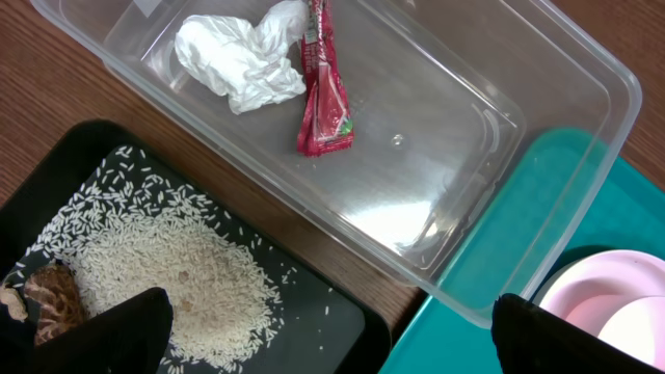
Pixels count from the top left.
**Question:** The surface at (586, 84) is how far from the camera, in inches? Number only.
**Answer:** 9

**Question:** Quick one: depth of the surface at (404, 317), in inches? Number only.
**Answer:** 11

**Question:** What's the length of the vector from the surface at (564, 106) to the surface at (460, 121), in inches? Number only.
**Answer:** 3

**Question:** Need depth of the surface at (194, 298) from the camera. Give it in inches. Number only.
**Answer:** 10

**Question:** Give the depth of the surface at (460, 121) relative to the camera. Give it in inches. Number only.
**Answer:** 12

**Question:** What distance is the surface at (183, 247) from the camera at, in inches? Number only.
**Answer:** 10

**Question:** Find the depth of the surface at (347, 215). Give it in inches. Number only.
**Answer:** 11

